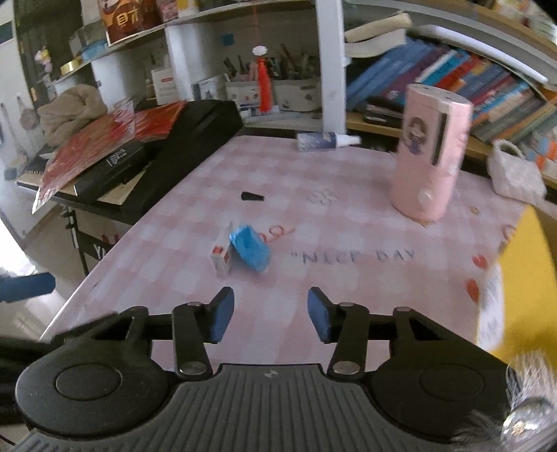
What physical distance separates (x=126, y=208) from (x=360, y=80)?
1.687 ft

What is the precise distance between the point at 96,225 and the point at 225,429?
4.419 ft

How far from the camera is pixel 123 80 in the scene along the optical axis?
0.773 meters

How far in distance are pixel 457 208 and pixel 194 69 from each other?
2.400 feet

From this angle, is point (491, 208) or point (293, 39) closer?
point (491, 208)

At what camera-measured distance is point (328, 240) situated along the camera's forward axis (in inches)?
11.80

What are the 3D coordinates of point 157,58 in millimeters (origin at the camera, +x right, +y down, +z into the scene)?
(-444, -688, 792)

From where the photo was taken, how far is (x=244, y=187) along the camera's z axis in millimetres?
398

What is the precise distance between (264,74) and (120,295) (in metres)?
0.455

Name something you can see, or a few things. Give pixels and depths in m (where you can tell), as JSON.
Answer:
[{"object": "pink cylinder appliance", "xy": [430, 156], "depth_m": 0.245}, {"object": "yellow box", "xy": [522, 278]}, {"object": "wrapper", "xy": [251, 248], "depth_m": 0.264}]

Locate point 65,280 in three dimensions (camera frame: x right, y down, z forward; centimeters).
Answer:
(-118.3, 28.5, 115.6)

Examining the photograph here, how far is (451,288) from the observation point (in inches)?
8.94

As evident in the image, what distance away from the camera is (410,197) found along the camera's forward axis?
296mm

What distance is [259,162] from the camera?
1.491 feet

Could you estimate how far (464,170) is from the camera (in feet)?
1.357

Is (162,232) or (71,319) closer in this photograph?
(71,319)

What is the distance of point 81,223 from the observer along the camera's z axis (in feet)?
3.469

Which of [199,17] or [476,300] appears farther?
[199,17]
